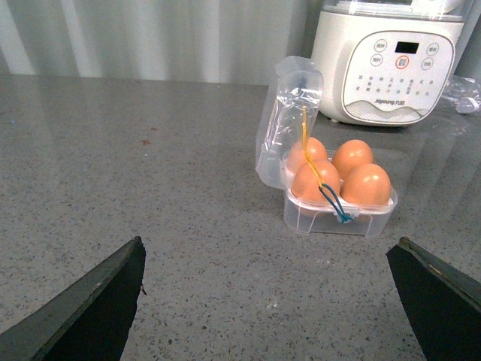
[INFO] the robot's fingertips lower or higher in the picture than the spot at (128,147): Lower
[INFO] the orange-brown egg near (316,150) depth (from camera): 0.282 m
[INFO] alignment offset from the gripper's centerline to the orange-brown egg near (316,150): Right by 0.063 m; down by 0.044 m
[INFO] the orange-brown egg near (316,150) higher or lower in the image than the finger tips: Higher
